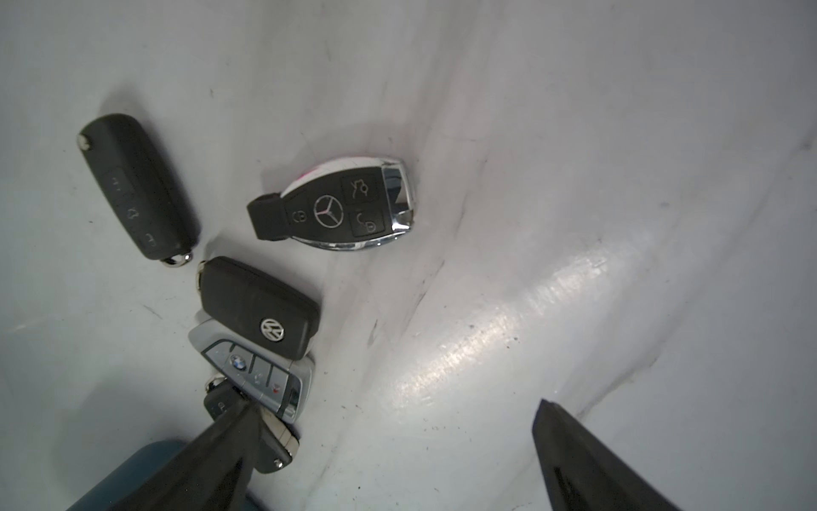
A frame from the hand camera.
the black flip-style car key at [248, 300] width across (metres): 0.033
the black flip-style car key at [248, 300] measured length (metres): 0.065
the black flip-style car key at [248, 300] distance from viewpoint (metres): 0.138
